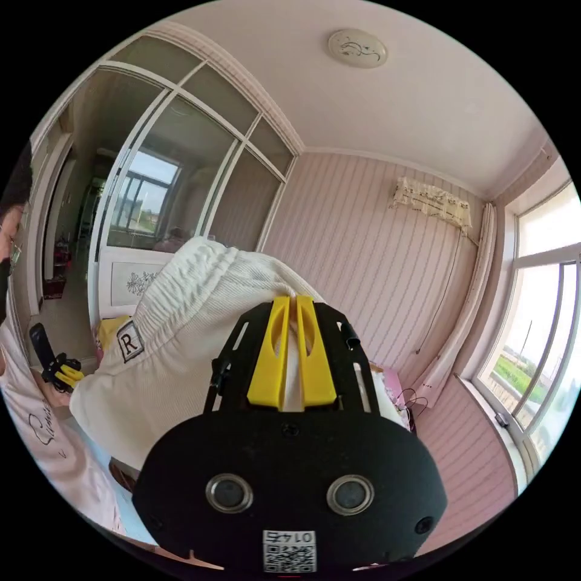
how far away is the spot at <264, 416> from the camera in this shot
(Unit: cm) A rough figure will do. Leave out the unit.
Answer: 5
